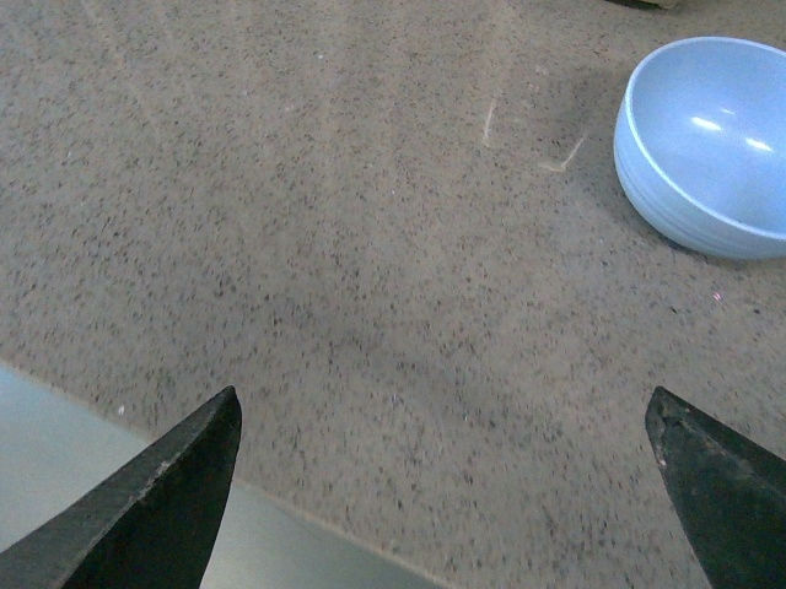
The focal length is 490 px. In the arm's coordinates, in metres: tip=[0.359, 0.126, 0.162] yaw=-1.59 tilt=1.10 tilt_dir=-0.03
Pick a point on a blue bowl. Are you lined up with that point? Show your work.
Blue bowl: pixel (700, 135)
Going straight down, the gripper lands at: (394, 514)
Error right in the image ≈ 0.186 m
Error up in the image ≈ 0.218 m
Image right, in the arm's axes = (cos(yaw), sin(yaw)) = (cos(-1.59), sin(-1.59)) = (-0.019, -1.000)
Image up, in the arm's axes = (-sin(yaw), cos(yaw)) = (1.000, -0.019)
Move = error right × image right + error up × image up = 0.186 × (-0.019, -1.000) + 0.218 × (1.000, -0.019) = (0.214, -0.190) m
Target = tip + move = (0.359, 0.126) + (0.214, -0.190) = (0.573, -0.064) m
Length of the move = √(0.214² + (-0.190)²) = 0.286 m
Lined up (within 0.02 m)? 0.286 ≥ 0.02, so no
